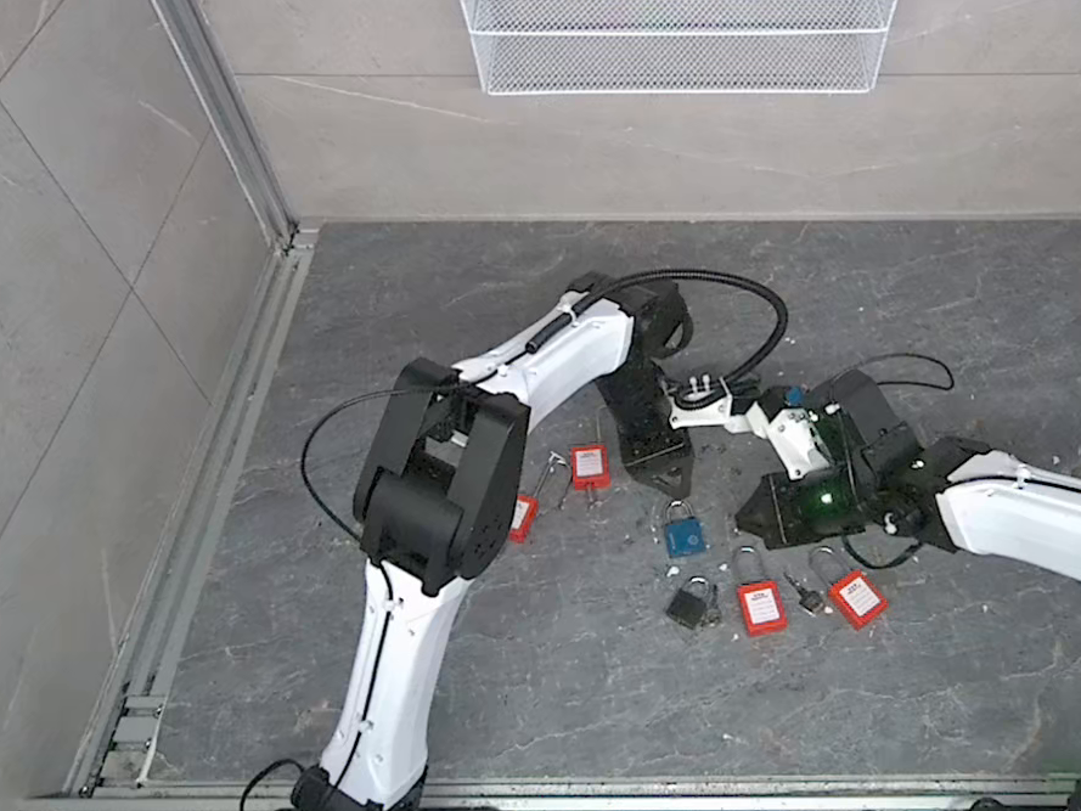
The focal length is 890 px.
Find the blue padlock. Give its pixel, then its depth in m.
(686, 535), 0.930 m
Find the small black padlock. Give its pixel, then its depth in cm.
(688, 604), 89.2 cm
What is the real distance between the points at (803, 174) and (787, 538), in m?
0.58
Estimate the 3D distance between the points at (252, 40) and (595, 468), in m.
0.65
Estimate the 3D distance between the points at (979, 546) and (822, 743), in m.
0.30
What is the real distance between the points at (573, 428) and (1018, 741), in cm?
54.3
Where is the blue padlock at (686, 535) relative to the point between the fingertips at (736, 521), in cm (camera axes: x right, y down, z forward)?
-4.9, 2.6, 4.4
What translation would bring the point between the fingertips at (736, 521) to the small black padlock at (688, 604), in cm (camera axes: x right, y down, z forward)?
-4.7, 8.6, 0.6
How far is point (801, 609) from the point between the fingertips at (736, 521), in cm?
11.1
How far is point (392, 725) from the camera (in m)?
0.62
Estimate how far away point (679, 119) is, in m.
1.14
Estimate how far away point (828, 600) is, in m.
0.89
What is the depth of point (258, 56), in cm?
107.3
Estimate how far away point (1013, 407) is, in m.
1.05
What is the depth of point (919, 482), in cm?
65.9
